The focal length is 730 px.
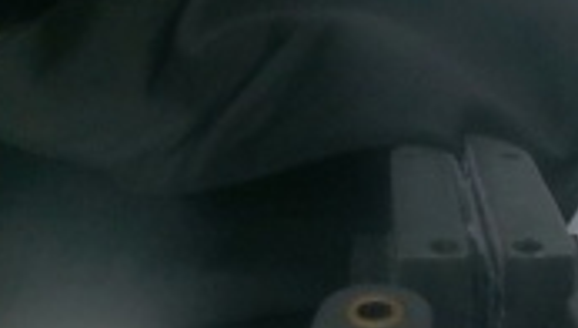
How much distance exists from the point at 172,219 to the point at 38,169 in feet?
0.12

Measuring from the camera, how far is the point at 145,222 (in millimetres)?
144

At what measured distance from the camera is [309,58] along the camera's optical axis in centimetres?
13.0

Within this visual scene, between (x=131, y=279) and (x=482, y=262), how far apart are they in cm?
8.0

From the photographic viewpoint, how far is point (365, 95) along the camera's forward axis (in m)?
0.12

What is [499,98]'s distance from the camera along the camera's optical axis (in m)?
0.14

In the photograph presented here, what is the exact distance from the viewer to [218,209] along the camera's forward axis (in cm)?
13.7

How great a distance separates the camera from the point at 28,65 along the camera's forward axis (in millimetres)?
179

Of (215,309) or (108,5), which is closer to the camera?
(215,309)

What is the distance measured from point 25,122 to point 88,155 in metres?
0.03

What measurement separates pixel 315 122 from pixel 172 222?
3.7cm

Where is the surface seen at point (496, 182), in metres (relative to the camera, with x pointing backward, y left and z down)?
(-0.092, -0.027, 0.002)

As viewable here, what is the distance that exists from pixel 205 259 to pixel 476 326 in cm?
6.9

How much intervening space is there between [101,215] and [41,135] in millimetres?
21

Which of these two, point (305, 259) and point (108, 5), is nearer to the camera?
point (305, 259)

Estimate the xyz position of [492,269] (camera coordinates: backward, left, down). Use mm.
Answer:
(-79, -23, 12)

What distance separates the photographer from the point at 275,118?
0.414 ft

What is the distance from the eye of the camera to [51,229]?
0.507 ft

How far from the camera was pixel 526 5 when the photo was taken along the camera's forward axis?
0.16 m

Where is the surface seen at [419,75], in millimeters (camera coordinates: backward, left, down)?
(-125, -23, -15)
